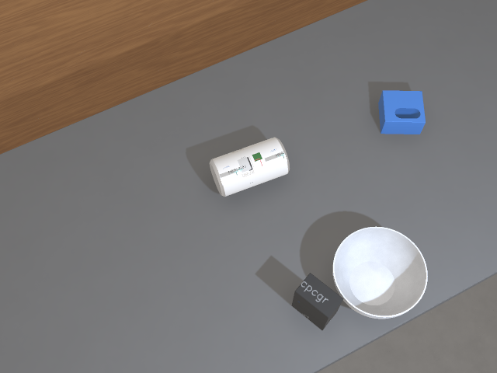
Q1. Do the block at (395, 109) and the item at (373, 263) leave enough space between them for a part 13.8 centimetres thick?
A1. Yes.

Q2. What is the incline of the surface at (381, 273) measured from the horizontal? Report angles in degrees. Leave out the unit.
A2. 0

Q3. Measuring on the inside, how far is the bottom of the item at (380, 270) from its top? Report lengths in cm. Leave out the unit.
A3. 6.5

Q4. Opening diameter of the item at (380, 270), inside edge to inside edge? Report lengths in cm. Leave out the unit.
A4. 13.5

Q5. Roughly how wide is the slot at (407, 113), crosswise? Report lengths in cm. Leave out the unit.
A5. 2.1

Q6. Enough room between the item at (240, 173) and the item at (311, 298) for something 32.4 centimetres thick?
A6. No.

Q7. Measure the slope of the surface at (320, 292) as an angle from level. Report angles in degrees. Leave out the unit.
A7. 0

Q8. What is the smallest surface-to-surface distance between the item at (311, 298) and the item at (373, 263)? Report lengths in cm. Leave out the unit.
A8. 0.4

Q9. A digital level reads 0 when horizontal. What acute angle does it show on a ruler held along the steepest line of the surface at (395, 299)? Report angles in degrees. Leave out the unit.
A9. 46

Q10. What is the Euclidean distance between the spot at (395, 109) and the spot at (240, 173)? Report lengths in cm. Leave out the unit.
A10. 30.1

